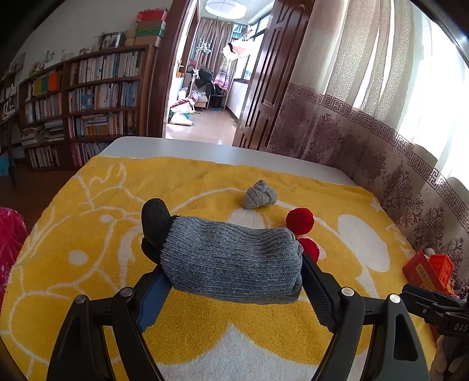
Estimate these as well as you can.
(1) Rejecting the object shown lower in the frame, which of the small knotted grey sock at <258, 194> or the rolled grey sock at <232, 258> would be chosen?
Solution: the small knotted grey sock
(2) To drag a selection box from the center of the rolled grey sock at <232, 258> to the center of the small knotted grey sock at <258, 194> in top-origin pixel coordinates, would the y displacement be positive or negative?
Solution: negative
(3) Assuming identical actual sizes, which would cover more pixels: the small knotted grey sock at <258, 194> or the rolled grey sock at <232, 258>?
Solution: the rolled grey sock
